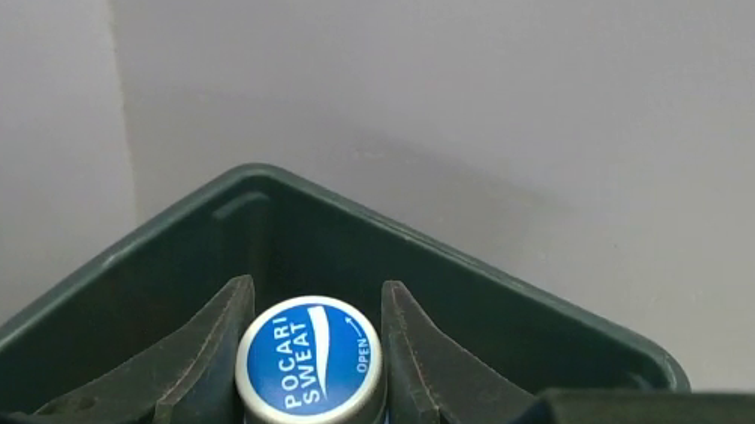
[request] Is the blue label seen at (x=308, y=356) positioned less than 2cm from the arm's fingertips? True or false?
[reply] false
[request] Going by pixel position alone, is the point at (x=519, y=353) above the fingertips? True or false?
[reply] false
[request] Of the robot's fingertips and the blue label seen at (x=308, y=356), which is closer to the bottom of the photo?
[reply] the blue label seen at (x=308, y=356)
